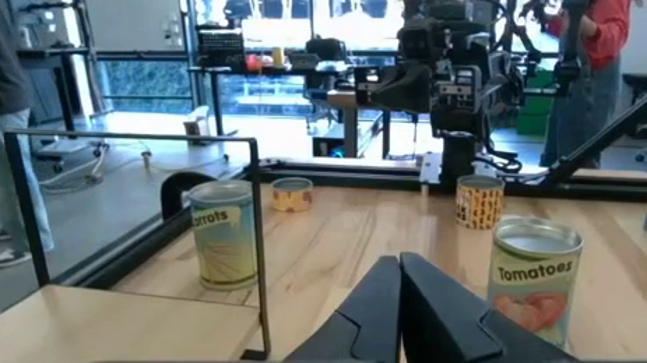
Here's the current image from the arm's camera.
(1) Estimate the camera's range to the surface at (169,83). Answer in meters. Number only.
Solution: 4.66
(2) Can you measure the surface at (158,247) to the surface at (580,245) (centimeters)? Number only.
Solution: 46
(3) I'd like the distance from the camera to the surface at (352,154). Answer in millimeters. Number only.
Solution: 2233
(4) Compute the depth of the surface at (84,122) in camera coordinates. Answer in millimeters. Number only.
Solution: 4538
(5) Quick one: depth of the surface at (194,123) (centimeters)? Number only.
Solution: 410
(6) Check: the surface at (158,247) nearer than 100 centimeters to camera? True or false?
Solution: true
